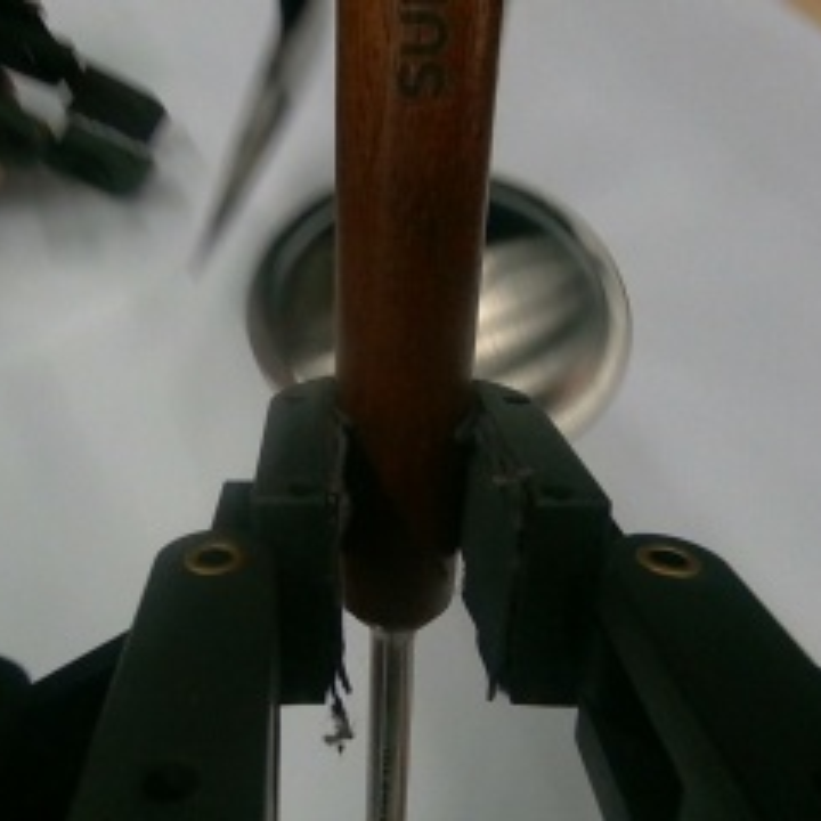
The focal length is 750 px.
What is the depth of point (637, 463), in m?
0.26
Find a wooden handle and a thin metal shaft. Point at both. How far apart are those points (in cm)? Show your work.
Wooden handle: at (419, 46), depth ≈ 7.7 cm
Thin metal shaft: at (391, 641), depth ≈ 10.7 cm
Offset across the image ≈ 7.1 cm
Depth offset = 10.7 − 7.7 = 3.0 cm
Total distance = √(offset across the image² + depth offset²) = √(7.1² + 3.0²) = 7.7 cm
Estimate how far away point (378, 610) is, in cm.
10.2
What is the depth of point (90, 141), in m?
0.31
